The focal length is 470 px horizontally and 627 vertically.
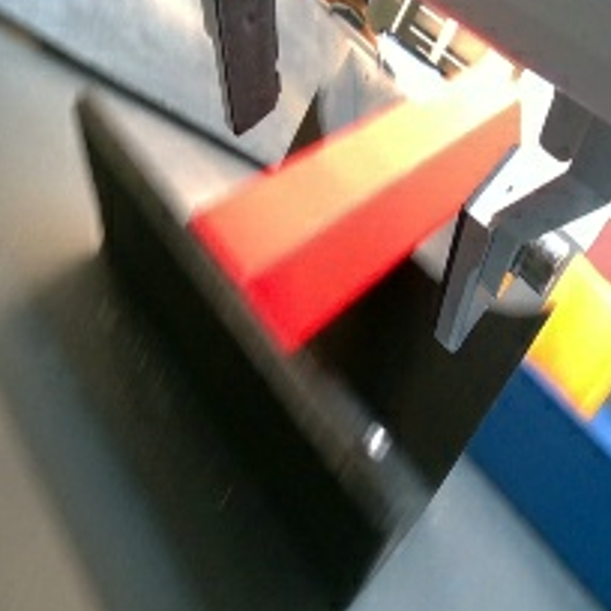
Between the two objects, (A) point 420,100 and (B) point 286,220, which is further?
(A) point 420,100

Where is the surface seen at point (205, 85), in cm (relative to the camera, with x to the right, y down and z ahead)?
(-8.1, -13.5, 37.9)

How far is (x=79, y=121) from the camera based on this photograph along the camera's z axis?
0.429 feet

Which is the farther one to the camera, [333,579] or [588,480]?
[588,480]

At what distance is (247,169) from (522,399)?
0.264 m

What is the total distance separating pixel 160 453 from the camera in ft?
0.379

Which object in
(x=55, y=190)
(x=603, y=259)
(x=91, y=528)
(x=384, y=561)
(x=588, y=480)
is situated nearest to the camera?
(x=91, y=528)

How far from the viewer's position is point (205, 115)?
376 mm

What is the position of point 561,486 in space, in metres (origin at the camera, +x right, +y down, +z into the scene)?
(0.130, 0.069, 0.233)

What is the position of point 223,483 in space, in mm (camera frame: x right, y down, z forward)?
(-21, 34, 122)

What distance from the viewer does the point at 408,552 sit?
154 mm

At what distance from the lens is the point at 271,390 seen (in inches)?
3.94

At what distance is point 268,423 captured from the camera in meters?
0.108

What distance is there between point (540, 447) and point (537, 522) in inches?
1.15

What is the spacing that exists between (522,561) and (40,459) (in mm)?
198

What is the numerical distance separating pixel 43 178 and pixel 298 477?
0.430ft

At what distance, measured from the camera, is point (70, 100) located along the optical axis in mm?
245

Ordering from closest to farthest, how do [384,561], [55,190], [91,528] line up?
[91,528] → [384,561] → [55,190]

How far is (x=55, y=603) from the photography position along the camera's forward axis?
0.078 meters

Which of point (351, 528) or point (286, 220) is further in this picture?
point (286, 220)

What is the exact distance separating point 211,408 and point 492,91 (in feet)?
0.483

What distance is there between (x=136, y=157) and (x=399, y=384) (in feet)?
0.378

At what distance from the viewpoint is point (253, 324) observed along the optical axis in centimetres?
10.1
